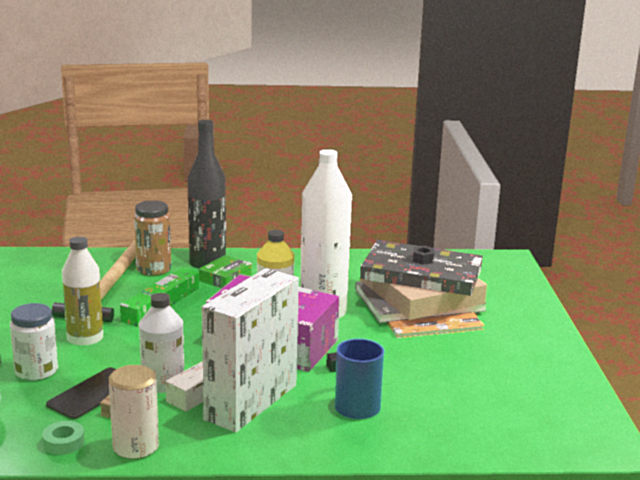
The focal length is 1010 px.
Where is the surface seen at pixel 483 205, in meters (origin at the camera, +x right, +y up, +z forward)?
(0.413, 0.087, 2.549)

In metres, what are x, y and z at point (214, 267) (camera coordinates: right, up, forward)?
(-0.209, -0.054, 1.999)

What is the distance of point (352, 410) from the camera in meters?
1.559

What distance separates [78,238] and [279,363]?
0.418m

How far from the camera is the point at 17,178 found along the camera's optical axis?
176.83 inches

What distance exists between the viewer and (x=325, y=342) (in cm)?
173.6

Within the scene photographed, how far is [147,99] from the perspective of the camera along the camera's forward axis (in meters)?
2.966

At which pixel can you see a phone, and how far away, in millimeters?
(82,395), 1589 millimeters

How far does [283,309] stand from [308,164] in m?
3.264

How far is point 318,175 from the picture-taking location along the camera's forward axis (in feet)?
5.854

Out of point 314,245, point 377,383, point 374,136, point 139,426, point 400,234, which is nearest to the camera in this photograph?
point 139,426

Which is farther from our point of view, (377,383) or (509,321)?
(509,321)

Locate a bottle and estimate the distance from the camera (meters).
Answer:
(82, 295), 1.717 meters

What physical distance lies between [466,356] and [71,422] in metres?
0.678

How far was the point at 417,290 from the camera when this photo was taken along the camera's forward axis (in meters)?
1.841

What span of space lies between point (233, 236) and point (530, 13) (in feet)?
4.599

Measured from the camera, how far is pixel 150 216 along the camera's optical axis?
6.452ft

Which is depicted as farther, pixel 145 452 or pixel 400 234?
pixel 400 234

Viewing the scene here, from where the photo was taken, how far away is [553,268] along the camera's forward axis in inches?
148.02
